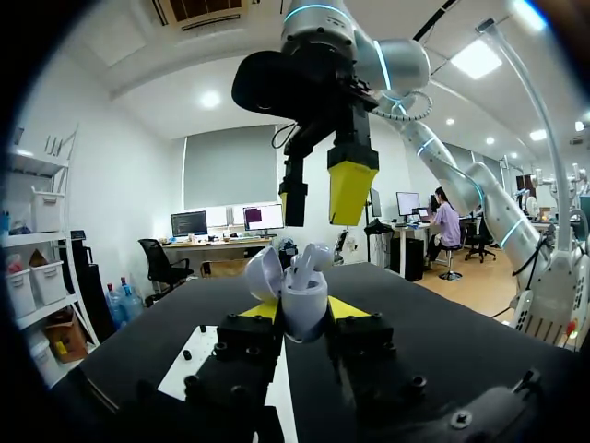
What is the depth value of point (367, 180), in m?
~0.110 meters

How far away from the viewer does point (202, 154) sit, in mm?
~2742 millimeters

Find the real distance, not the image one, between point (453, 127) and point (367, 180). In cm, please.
~404.4 centimeters

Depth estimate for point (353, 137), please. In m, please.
~0.106 meters

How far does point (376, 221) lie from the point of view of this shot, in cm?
~222.8 centimeters

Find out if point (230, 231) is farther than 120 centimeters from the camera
yes

